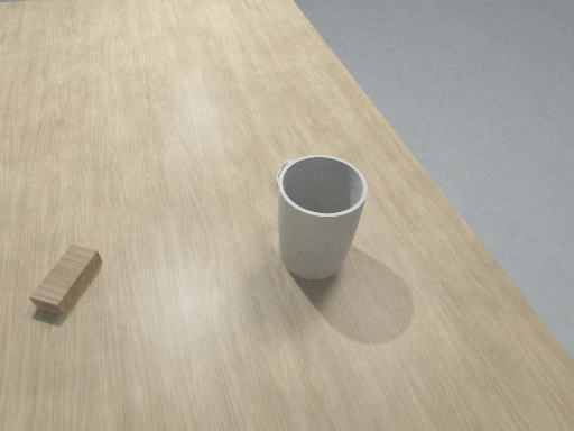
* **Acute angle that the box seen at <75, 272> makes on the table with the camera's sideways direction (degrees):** 75°
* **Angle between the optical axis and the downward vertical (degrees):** 42°
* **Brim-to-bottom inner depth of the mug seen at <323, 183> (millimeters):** 105 mm
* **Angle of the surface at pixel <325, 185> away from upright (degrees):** 2°
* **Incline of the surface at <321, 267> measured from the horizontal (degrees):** 85°
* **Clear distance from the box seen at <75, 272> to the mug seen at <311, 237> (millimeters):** 193 mm
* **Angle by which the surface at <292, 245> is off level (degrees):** 87°
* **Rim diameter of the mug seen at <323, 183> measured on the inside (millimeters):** 78 mm
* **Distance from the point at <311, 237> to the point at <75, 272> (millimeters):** 242 mm
